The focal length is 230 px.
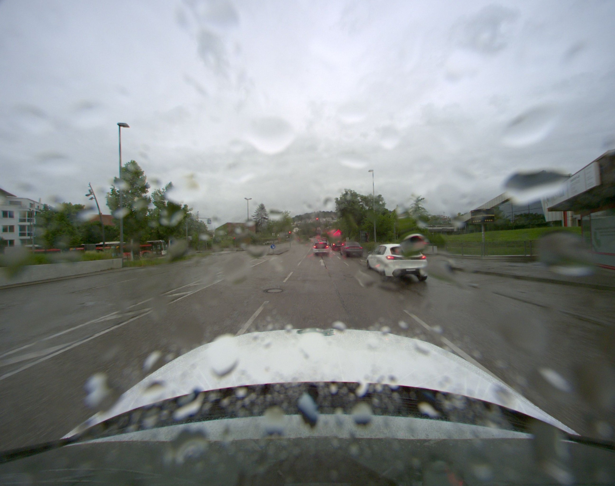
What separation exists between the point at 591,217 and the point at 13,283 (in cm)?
2579

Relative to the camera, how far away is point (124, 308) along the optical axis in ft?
18.5

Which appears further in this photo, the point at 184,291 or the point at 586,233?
the point at 586,233

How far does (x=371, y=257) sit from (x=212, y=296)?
7.29 meters

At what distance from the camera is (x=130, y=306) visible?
5.73 m

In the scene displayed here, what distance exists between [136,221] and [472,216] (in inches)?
999

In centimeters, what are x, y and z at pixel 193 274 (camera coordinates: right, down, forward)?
(-580, 160, 1128)

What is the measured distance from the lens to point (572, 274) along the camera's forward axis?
7.95 m

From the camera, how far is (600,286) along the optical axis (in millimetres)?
6420

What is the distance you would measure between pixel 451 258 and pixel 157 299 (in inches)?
746

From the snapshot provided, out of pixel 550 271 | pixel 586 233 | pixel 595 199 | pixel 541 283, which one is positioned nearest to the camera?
pixel 541 283

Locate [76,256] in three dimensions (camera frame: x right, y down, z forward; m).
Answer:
(-13.50, 0.85, 13.21)

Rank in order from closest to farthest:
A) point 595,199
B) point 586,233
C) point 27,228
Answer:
point 595,199 → point 586,233 → point 27,228

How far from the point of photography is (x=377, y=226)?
3051 centimetres

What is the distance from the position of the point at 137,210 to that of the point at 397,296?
728 inches

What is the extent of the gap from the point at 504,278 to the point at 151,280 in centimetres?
1407

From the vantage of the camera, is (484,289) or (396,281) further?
(396,281)

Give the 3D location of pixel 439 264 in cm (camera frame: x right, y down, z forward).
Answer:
(699, 124, 1257)

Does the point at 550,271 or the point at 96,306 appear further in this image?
the point at 550,271

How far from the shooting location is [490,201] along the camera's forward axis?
65452 millimetres

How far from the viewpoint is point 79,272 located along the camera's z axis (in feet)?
39.6

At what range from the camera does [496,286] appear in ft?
24.1

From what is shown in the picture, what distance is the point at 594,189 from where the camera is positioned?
809 centimetres
